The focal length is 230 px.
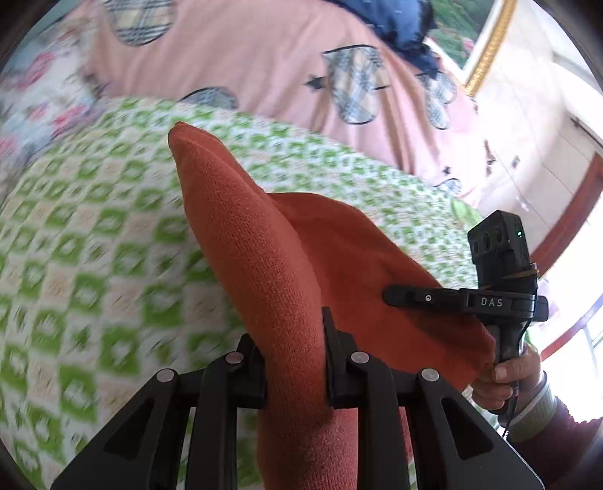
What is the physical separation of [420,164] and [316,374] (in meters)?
0.714

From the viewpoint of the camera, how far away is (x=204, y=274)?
0.729ft

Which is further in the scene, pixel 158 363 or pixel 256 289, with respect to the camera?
pixel 158 363

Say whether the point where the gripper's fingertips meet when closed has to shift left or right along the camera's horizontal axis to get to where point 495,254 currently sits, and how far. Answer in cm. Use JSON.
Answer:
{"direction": "right", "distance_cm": 18.7}

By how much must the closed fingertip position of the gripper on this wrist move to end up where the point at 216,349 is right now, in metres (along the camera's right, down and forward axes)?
(-0.068, 0.047, 0.048)

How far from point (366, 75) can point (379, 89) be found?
52 millimetres

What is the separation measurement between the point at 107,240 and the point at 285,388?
0.238 m

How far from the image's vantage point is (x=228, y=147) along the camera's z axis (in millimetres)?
367

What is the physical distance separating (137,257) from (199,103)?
0.345 meters

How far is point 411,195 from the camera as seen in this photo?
576 mm

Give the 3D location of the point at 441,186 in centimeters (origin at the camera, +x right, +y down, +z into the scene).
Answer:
(51.5, -23.8, 68.4)

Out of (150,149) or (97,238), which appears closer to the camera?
(97,238)

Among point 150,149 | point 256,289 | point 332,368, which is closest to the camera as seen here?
point 332,368

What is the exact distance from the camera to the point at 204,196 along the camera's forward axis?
0.408 ft

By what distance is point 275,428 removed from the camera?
69 millimetres

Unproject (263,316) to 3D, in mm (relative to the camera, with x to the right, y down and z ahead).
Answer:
(-13, 25, 91)

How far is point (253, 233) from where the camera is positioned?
113 mm

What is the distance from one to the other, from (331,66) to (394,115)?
0.707ft

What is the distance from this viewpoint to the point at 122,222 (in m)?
0.210

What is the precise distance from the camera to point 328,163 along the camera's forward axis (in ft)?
1.557

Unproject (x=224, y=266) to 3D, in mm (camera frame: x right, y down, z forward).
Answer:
(-34, 6, 106)

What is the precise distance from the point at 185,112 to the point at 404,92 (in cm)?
50.9

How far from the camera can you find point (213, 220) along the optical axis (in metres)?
0.116

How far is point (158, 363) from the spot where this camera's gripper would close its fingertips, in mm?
125

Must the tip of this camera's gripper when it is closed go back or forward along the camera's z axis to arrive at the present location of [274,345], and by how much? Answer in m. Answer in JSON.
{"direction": "back", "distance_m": 0.048}

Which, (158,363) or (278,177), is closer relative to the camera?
(158,363)

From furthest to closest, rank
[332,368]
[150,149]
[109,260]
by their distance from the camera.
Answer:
[150,149] > [109,260] > [332,368]
